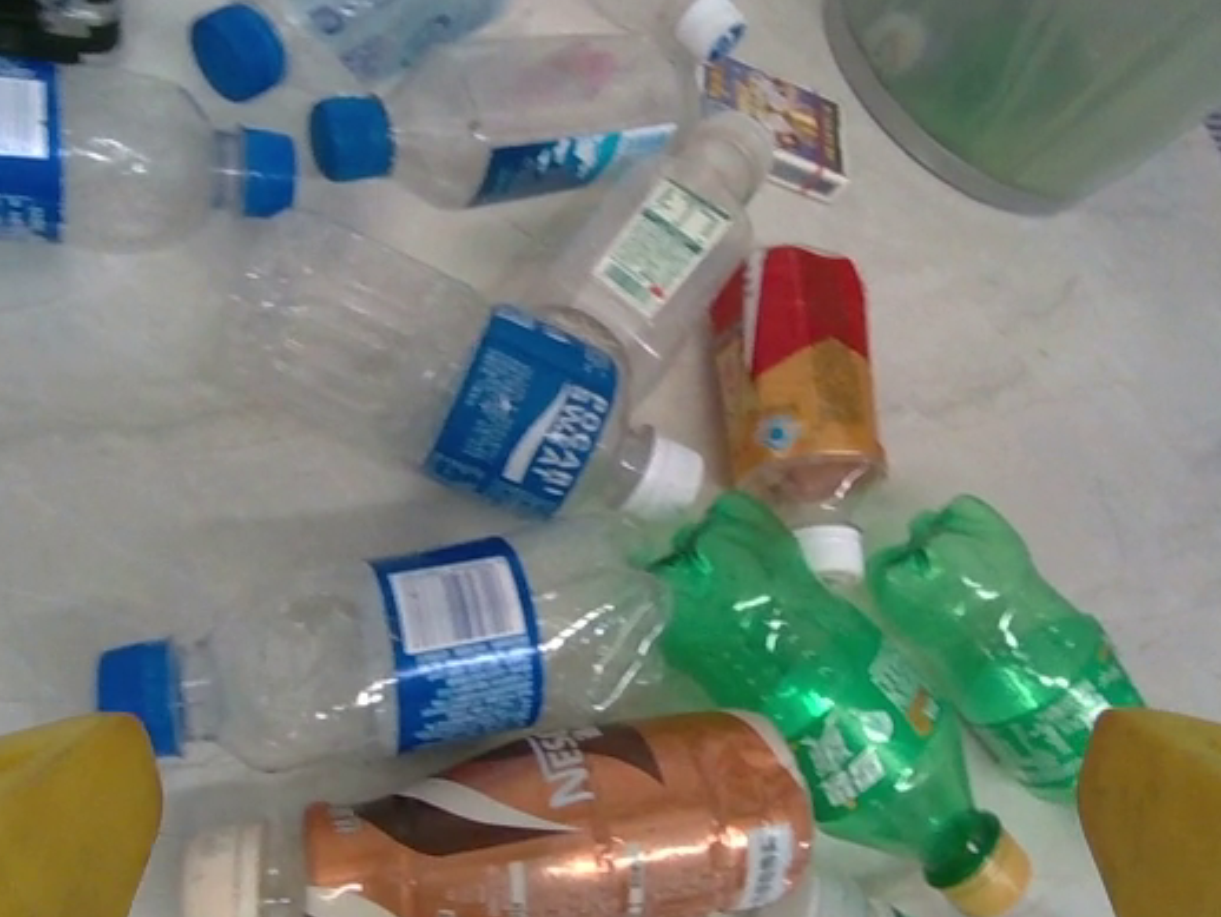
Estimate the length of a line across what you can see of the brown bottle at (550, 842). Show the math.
Real size ≈ 16.3 cm
Endpoints: (184, 893), (810, 807)
Size in the image = √((810 - 184)² + (893 - 807)²) = 632 px
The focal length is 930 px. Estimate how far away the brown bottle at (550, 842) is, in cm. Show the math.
Depth = focal length × real size / size in the image = 930 × 16.3 / 632 = 24.0 cm
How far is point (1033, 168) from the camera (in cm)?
51.6
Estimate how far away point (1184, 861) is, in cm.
7.7
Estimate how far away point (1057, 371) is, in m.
0.50
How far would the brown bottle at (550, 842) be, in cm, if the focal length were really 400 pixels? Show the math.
Depth = focal length × real size / size in the image = 400 × 16.3 / 632 = 10.3 cm
